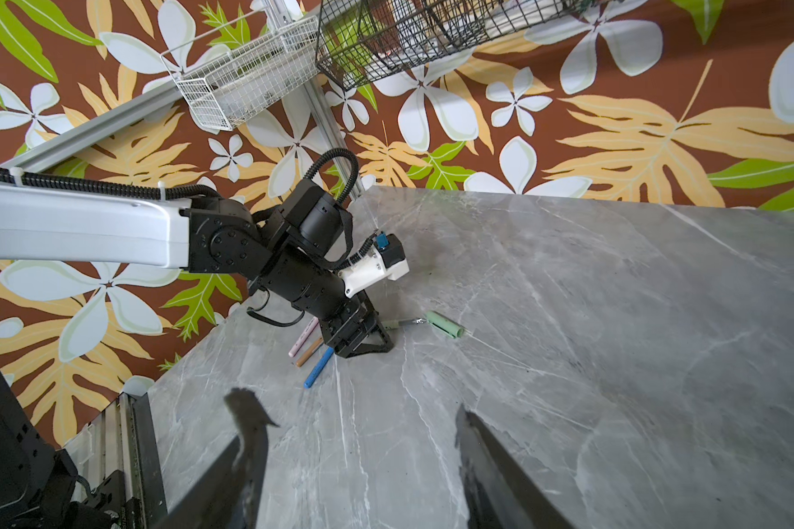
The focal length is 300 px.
**Question:** Please tell me the depth of the blue pen at pixel (x=313, y=373) as seen from the camera.
[1] 45.1 centimetres
[2] 28.6 centimetres
[3] 11.4 centimetres
[4] 18.1 centimetres
**Answer:** [1]

**Question:** how far is the pink pen at pixel (x=302, y=341) in front of gripper along the direction its pointing
[1] 15.9 centimetres
[2] 34.2 centimetres
**Answer:** [2]

**Question:** gripper to the blue pen at pixel (x=313, y=373): go left or go right?
[1] left
[2] right
**Answer:** [1]

**Question:** Is the pink pen at pixel (x=302, y=341) leftwards compared to the claw?
[1] Yes
[2] No
**Answer:** [1]

